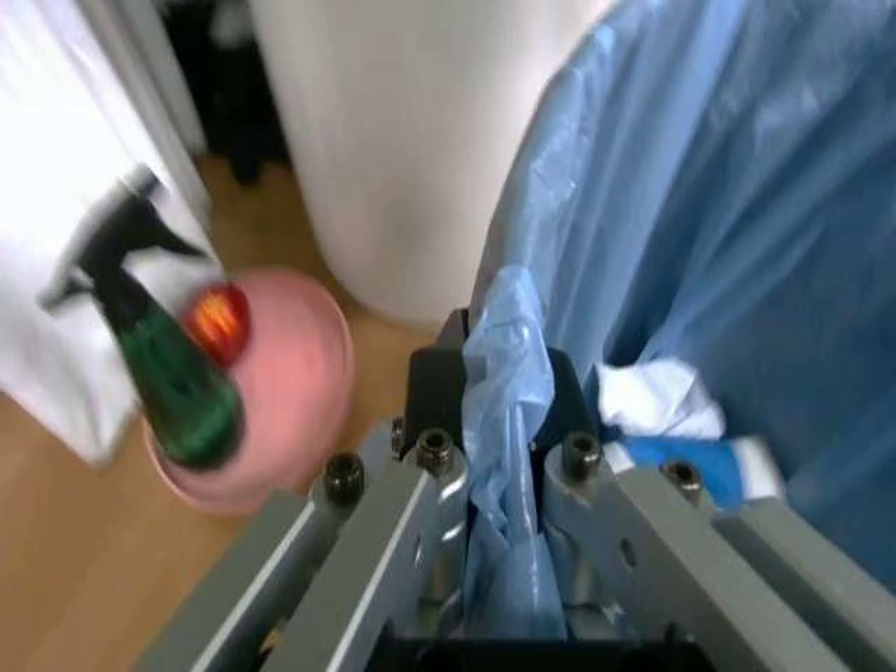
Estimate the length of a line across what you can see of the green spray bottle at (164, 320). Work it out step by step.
Physical size ~ 19.5 cm
Edge pixels: (88, 227), (243, 417)
Size in pixels = sqrt((243 - 88)**2 + (417 - 227)**2) = 245 px
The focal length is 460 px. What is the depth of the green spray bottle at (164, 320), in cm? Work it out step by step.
Depth = focal length * physical size / size in pixels = 460 * 19.5 / 245 = 36.6 cm
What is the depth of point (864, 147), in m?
0.164
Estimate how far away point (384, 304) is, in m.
0.511
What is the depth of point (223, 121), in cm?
62.3
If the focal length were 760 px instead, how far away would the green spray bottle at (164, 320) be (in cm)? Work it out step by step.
Depth = focal length * physical size / size in pixels = 760 * 19.5 / 245 = 60.5 cm
